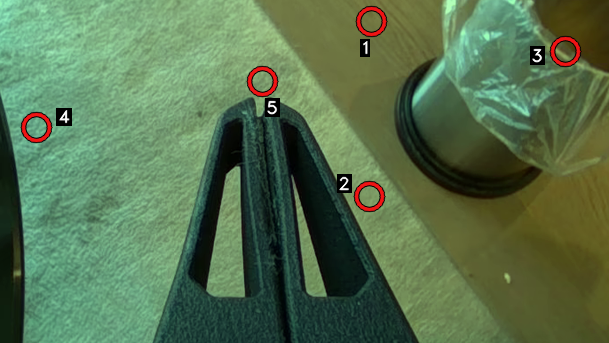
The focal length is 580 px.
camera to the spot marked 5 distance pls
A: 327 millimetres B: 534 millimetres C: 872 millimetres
C
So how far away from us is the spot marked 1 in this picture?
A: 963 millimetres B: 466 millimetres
A
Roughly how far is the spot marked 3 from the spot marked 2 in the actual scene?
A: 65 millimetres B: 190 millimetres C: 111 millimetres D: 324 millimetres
D
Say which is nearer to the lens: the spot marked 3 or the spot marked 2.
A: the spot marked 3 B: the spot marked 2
A
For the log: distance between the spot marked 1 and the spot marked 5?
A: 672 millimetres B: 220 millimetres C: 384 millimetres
B
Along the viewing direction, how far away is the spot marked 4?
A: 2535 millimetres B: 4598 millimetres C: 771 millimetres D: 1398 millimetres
C
